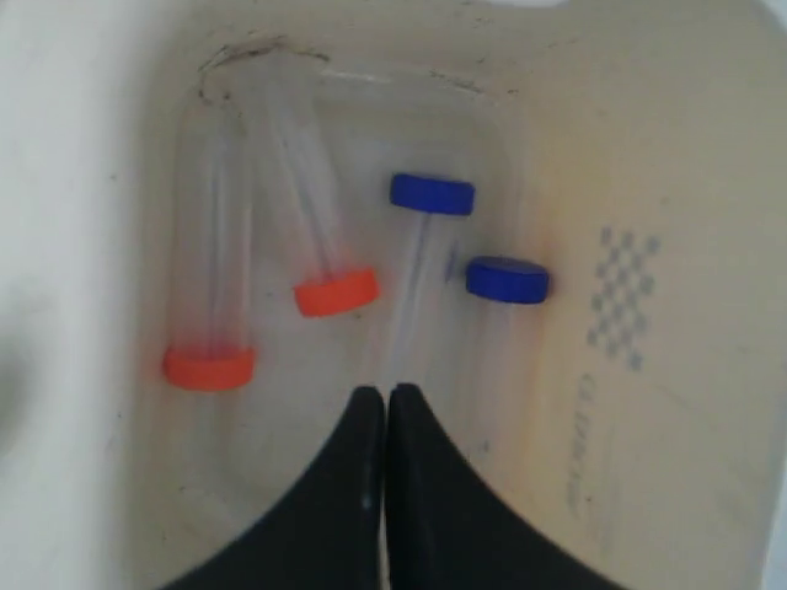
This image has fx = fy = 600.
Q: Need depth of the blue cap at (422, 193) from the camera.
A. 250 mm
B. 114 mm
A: A. 250 mm
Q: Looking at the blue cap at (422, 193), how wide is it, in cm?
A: 1.5 cm
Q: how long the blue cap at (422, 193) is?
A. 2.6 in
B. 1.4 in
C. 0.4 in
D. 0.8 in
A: B. 1.4 in
